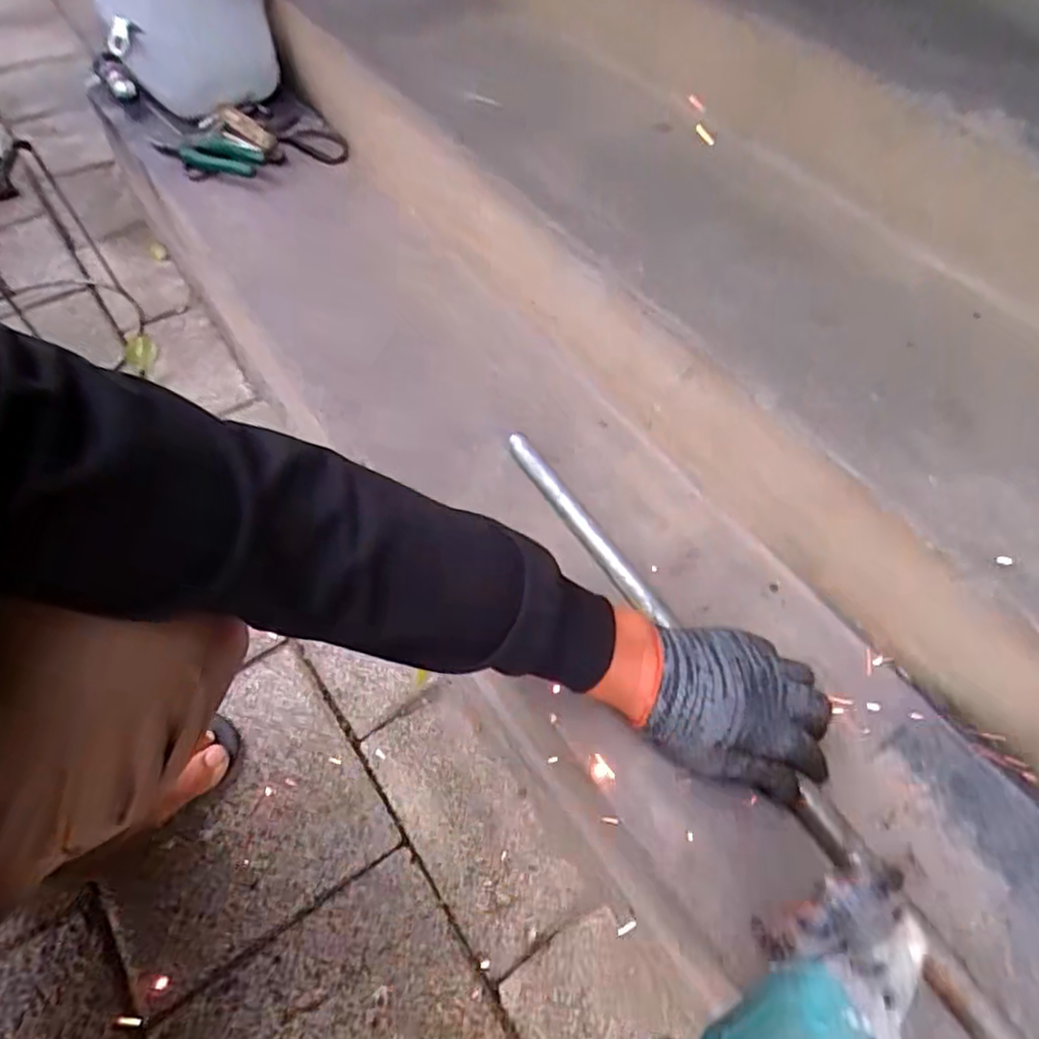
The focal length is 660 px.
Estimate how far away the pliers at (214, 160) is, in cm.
89.7
